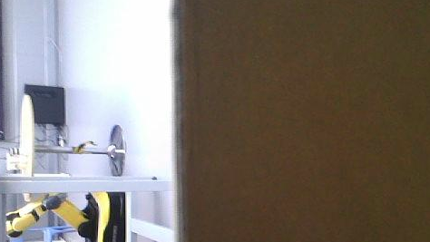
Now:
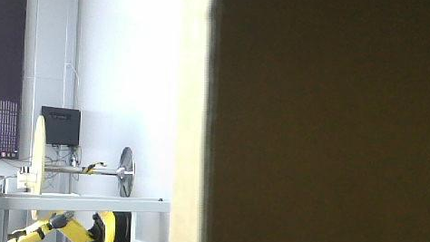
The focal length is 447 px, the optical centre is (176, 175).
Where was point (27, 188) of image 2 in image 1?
[18, 170]
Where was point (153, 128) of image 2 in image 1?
[143, 104]
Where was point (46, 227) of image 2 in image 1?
[40, 208]
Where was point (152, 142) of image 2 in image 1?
[143, 119]
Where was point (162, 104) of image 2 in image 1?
[151, 80]
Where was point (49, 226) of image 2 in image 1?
[43, 207]
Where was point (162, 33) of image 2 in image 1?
[148, 6]
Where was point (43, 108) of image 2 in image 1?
[26, 86]
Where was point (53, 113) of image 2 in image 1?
[37, 92]
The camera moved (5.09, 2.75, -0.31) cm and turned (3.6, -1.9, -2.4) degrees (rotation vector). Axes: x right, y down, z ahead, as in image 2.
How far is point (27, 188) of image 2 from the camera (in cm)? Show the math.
Same point in image 1: (18, 170)
Lens distortion: small
With the camera's turn undone = (18, 170) rotated by (-3.6, 1.9, 2.4) degrees = (34, 192)
Shift in x = 34 − 27 = 7 px, too small to triangulate
Depth by eye ≈ 366.9 cm
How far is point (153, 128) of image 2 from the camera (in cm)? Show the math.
Same point in image 1: (143, 104)
Lens distortion: small
With the camera's turn undone = (143, 104) rotated by (-3.6, 1.9, 2.4) degrees = (160, 132)
Shift in x = 160 − 153 = 7 px, too small to triangulate
Depth by eye ≈ 319.7 cm
